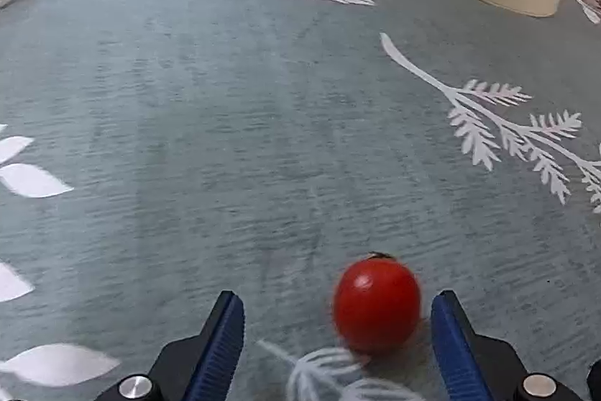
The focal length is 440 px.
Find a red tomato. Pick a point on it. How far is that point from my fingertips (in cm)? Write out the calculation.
Where the fingertips would meet: pixel (334, 307), depth: about 13.1 cm
Red tomato: pixel (376, 292), depth: about 12.8 cm
Ahead = object depth - fingertip depth = 12.8 - 13.1 = -0.3 cm
Right of the fingertips: about 1.2 cm
Down from the fingertips: about -0.5 cm
Straight-line distance = sqrt(ahead^2 + right^2 + down^2) = sqrt((-0.3)^2 + 1.2^2 + (-0.5)^2) = 1.3 cm
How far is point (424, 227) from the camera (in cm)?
17.4
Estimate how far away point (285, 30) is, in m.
0.250
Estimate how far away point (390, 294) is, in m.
0.128
